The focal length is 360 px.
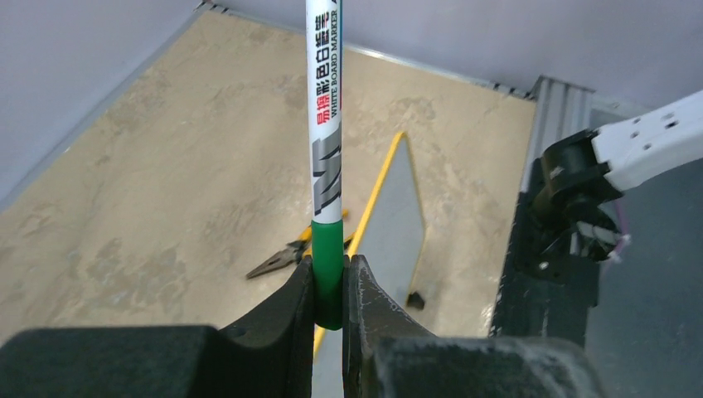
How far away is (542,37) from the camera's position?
0.602 meters

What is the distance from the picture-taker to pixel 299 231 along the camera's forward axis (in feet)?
1.673

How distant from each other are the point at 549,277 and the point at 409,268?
0.640 feet

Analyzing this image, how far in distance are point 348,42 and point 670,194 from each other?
0.616 metres

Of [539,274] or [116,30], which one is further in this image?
[116,30]

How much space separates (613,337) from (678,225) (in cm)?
21.7

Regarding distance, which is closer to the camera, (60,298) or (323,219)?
(323,219)

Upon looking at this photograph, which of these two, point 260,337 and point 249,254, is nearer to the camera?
point 260,337

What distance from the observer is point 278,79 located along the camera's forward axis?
65.8cm

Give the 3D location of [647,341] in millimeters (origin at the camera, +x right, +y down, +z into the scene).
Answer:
(361, 172, 437)

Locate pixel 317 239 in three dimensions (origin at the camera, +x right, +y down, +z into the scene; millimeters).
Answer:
(-13, 12, 119)

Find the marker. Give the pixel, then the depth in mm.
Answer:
[326, 149], 108 mm

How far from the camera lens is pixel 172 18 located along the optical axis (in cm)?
73.0

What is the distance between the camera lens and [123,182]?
545 mm

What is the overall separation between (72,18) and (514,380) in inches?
30.21

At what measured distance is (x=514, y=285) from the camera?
473 millimetres

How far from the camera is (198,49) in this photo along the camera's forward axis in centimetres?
69.6

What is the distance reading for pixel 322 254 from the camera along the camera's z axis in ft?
0.394
